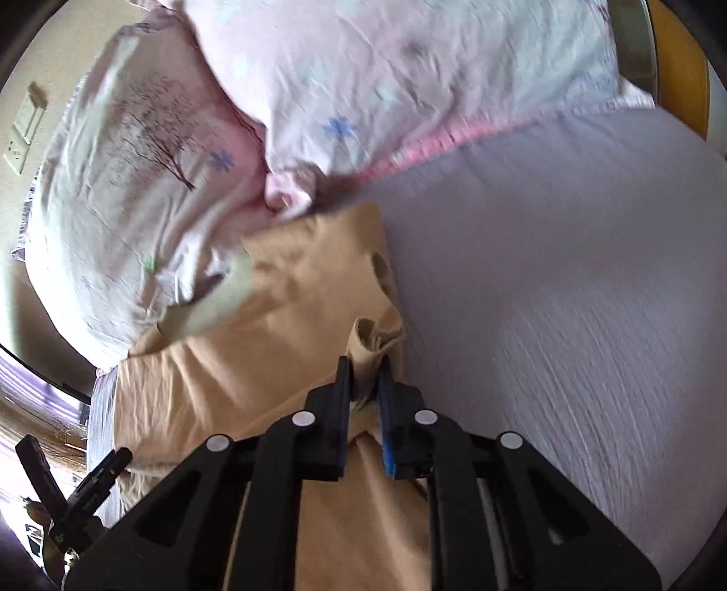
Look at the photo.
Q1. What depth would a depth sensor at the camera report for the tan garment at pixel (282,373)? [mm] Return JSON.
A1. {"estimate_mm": 161}

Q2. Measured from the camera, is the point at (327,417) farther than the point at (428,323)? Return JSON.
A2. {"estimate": false}

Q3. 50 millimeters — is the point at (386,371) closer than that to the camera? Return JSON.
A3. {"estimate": false}

